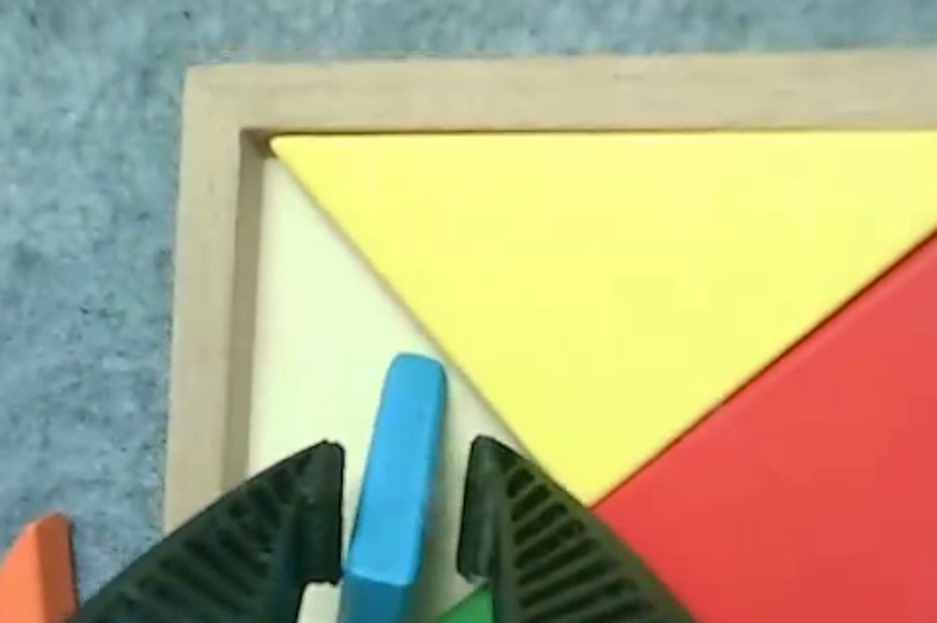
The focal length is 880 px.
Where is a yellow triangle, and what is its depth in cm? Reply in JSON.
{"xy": [606, 279], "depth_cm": 11.4}
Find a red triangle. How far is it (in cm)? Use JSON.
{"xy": [823, 518], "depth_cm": 10.6}
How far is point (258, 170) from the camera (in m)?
0.14
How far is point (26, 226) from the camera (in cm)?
15.5
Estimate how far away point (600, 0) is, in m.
0.12
